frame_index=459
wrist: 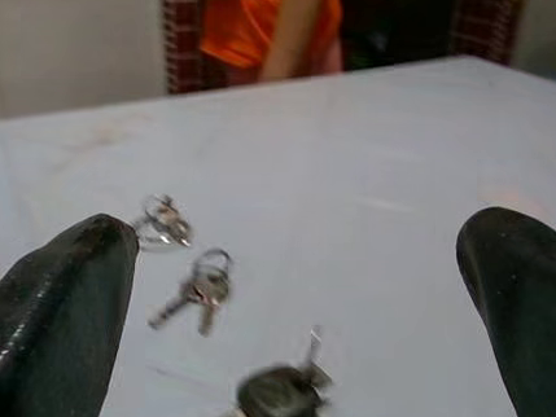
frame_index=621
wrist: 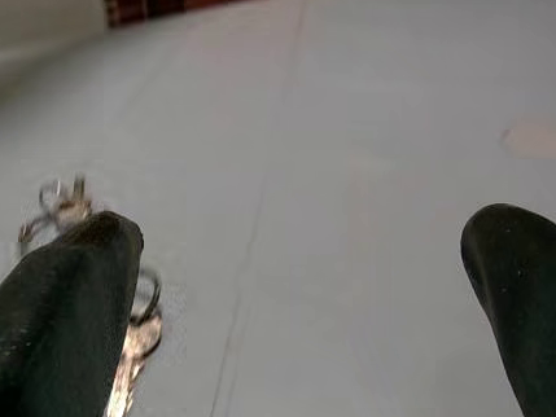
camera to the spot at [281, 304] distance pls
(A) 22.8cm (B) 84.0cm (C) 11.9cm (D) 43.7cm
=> A
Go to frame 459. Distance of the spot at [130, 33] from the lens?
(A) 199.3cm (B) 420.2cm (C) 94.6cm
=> C
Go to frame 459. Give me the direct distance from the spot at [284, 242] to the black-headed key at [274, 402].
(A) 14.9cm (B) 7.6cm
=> A
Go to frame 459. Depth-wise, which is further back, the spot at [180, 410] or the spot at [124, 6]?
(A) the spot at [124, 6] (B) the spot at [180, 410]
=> A
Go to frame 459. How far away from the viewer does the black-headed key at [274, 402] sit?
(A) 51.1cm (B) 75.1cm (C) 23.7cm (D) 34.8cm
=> C
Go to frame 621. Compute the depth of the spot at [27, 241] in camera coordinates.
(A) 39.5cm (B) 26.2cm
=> B
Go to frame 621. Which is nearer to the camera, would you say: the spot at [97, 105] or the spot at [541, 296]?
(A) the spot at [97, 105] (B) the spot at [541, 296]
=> B
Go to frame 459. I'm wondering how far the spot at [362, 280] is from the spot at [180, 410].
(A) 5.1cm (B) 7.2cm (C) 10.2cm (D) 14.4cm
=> D
